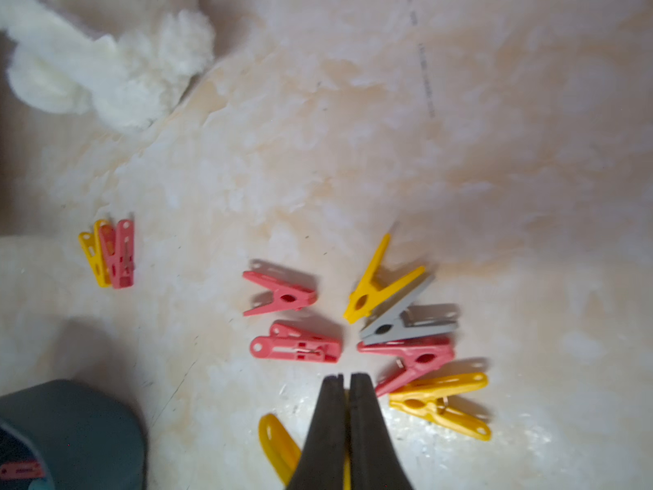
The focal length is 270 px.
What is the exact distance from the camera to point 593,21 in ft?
0.427

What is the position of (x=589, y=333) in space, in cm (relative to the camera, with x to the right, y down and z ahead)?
(13.5, 4.2, 13.2)

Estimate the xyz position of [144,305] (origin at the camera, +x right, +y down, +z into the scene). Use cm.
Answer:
(-16.0, 5.0, 25.3)

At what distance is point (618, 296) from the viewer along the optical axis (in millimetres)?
127

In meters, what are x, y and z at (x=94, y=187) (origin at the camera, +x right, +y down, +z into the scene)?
(-0.222, -0.051, 0.277)

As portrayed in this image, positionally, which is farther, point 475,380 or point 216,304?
point 216,304

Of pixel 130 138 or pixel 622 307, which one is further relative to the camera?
pixel 130 138

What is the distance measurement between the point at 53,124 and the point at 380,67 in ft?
1.115

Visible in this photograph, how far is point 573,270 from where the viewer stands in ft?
0.441

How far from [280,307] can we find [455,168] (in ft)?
0.449

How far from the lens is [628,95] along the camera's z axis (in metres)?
0.125

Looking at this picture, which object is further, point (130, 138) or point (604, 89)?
point (130, 138)

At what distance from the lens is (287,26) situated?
19.6 centimetres

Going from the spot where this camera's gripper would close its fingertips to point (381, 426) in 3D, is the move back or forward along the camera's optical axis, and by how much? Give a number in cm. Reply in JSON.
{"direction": "back", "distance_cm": 2.3}

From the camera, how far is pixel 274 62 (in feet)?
0.657

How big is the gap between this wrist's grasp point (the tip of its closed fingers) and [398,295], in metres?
0.081

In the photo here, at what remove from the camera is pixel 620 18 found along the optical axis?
126 millimetres

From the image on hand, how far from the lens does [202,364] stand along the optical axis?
230 millimetres

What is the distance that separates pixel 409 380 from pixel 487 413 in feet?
0.151

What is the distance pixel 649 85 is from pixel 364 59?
148 millimetres

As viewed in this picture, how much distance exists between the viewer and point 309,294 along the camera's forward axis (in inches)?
7.08

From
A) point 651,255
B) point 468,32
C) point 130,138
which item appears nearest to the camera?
point 651,255

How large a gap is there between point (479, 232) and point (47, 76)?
0.320m

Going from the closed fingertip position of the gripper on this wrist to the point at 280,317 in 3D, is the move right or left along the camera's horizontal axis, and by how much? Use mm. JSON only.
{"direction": "left", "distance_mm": 43}

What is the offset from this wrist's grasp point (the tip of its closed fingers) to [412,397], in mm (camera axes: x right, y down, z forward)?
(39, 32, 62)

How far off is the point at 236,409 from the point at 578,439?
0.217 m

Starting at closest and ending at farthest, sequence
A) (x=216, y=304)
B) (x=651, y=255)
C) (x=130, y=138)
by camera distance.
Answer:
(x=651, y=255)
(x=216, y=304)
(x=130, y=138)
